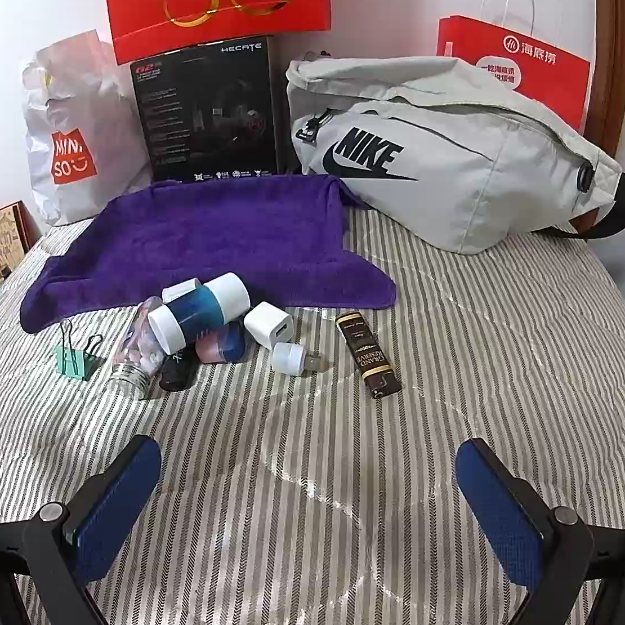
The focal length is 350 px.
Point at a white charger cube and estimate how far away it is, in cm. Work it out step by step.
Pixel: (271, 326)
Endpoints: (254, 339), (285, 312)
Span in pixels = √((285 − 254)² + (339 − 312)²) = 41 px
True span ≈ 3.2 cm
Depth = focal length × true span ÷ span in pixels = 350 × 3.2 ÷ 41 = 27.3 cm
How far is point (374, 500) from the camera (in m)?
0.193
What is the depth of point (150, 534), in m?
0.179
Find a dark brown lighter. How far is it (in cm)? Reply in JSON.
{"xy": [378, 374], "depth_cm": 24.5}
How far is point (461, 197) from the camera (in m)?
0.300
